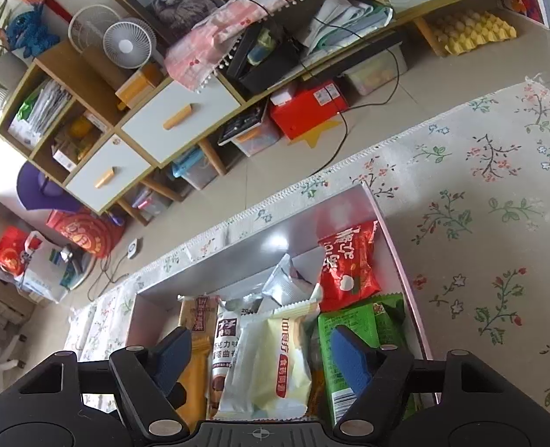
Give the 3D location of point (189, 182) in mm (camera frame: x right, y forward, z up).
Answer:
(-308, 1157, 154)

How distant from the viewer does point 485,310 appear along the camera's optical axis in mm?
161

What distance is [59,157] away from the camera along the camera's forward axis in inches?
39.93

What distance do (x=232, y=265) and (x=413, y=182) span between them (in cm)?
16.9

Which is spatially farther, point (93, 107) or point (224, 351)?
point (93, 107)

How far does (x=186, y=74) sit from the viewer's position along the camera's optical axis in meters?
0.834

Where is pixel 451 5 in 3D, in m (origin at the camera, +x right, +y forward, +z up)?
(0.667, 0.892, 0.838)

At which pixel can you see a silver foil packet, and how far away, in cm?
[288, 280], 24.2 cm

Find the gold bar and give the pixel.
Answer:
(192,383)

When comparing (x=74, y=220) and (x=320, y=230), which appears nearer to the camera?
(x=320, y=230)

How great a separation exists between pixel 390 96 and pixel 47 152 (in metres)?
1.213

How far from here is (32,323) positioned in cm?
169.4

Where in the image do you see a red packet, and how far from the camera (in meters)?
(347, 265), 0.210 meters

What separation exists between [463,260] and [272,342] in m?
0.136

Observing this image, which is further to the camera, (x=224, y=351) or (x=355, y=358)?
(x=224, y=351)

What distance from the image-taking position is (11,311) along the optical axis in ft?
5.661

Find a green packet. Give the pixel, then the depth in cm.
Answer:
(360, 321), 16.3 cm

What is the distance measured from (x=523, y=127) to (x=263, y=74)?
763 mm

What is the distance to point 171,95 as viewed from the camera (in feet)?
2.905

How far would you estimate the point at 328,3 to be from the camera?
2.460 ft

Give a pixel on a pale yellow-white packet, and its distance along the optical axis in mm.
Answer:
(275, 368), 175 mm

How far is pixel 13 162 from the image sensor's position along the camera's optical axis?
47.20 inches
